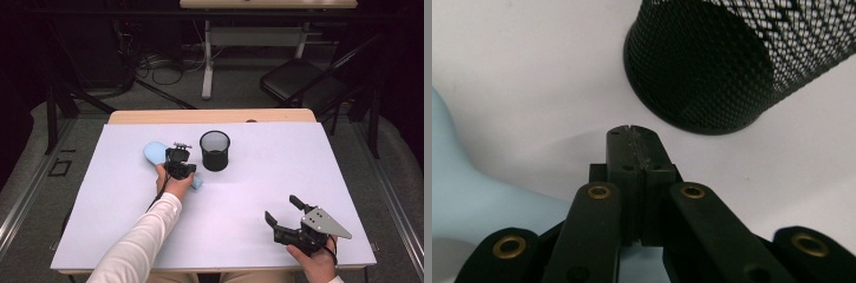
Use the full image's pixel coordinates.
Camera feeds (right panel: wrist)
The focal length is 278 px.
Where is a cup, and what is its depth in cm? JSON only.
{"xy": [735, 59], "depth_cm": 9.0}
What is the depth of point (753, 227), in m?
0.128
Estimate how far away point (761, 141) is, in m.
0.144
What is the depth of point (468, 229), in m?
0.093
